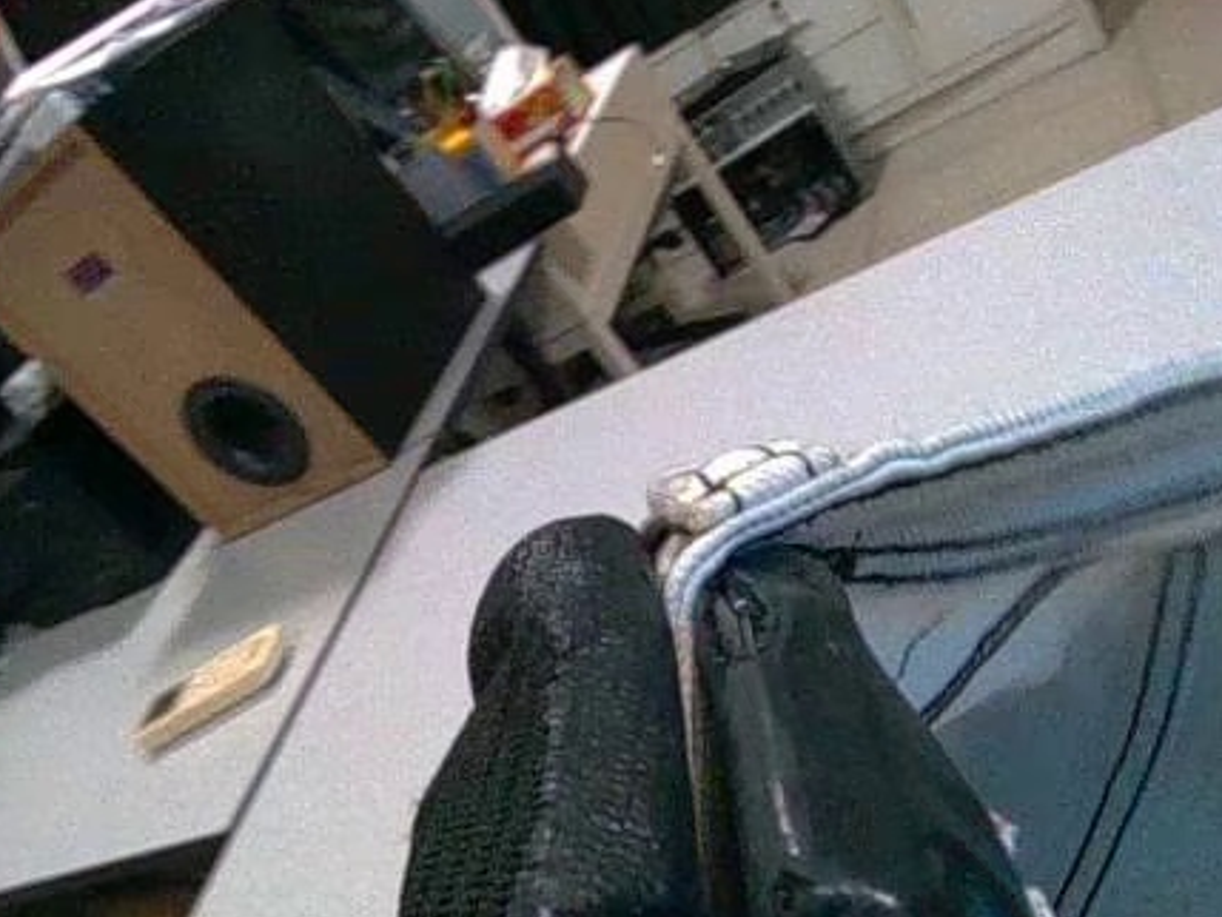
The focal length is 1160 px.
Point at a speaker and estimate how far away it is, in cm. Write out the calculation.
Location: (209, 257)
Opposite edges: (91, 110), (409, 428)
Size in the image = √((409 − 91)² + (428 − 110)²) = 450 px
Actual size ≈ 32.6 cm
Distance = focal length × actual size ÷ size in the image = 1160 × 32.6 ÷ 450 = 84.0 cm
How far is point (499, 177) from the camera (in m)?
1.157
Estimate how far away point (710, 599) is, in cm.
8.2
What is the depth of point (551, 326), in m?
1.160
